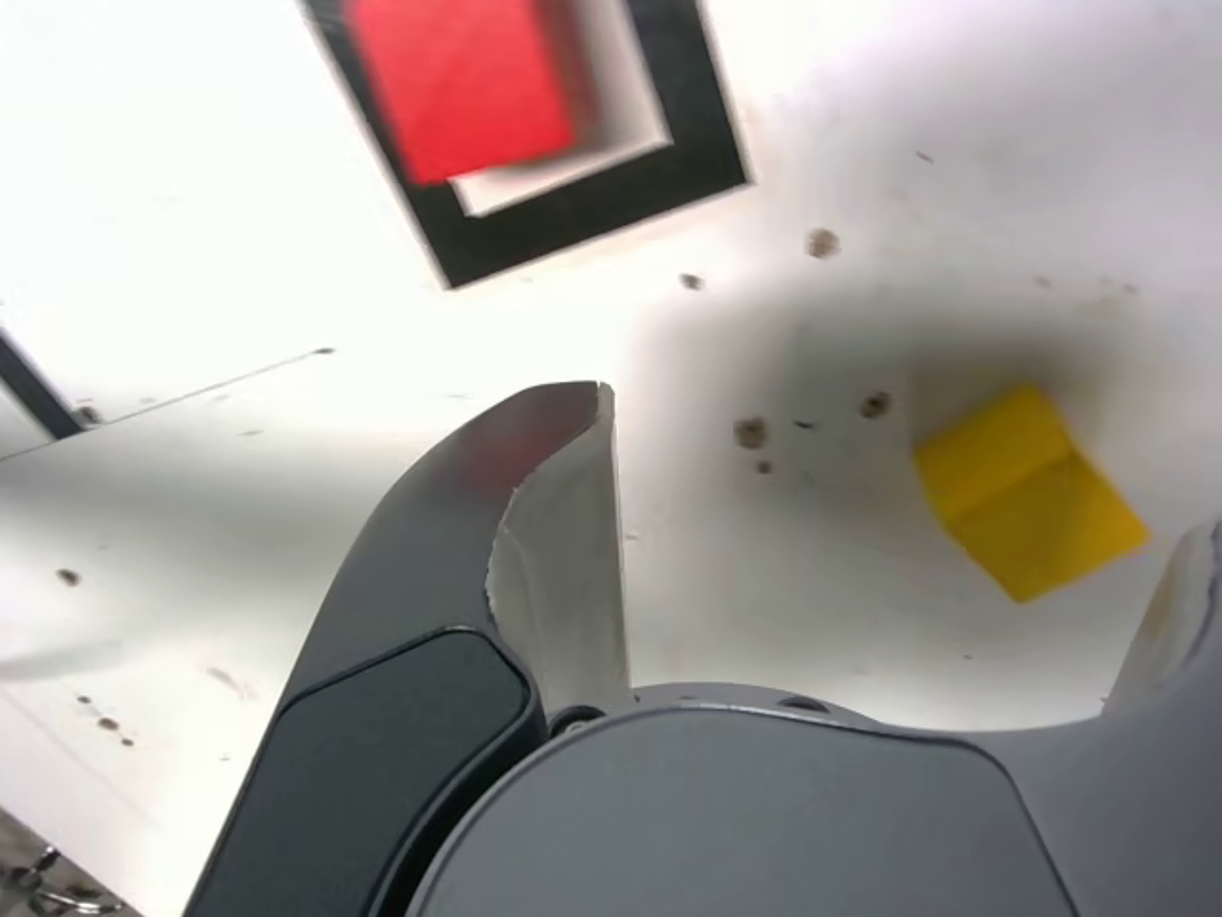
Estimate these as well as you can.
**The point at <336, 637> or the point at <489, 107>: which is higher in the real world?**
The point at <336, 637>

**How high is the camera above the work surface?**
21.4 centimeters

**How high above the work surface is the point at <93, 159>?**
0.0 centimeters

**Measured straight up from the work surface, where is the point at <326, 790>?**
18.2 centimeters

